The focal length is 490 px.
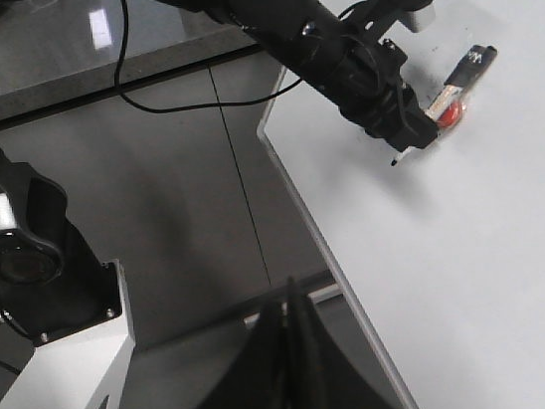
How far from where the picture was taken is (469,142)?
1.516 feet

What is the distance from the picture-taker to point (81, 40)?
81.7 centimetres

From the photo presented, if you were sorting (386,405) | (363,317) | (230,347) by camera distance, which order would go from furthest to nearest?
(230,347) > (363,317) > (386,405)

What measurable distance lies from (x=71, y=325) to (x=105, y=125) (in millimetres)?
427

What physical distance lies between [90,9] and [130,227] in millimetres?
420

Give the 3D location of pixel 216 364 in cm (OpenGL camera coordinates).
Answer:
(-15.0, -42.8, -131.7)

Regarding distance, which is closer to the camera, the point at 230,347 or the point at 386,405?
the point at 386,405

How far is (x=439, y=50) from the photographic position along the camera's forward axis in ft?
1.659

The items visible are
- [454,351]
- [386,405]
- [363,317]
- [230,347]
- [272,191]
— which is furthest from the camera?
[230,347]

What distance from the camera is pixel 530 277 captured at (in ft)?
1.290

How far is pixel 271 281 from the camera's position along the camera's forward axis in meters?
1.278

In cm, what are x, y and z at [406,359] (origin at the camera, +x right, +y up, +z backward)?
(14.0, -16.2, -51.2)

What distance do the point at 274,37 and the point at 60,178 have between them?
0.667m

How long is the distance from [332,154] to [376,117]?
245 millimetres

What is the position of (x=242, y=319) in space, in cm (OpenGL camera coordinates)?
(-8.3, -31.5, -134.3)

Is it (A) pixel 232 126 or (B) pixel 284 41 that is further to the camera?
(A) pixel 232 126

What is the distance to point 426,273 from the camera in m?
0.497

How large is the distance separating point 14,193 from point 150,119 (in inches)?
18.85

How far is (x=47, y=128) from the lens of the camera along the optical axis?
0.828 meters

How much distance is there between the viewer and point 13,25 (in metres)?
0.877

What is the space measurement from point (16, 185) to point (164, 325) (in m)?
0.934

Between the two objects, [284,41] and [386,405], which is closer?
[386,405]

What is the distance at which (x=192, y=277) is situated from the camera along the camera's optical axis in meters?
1.183
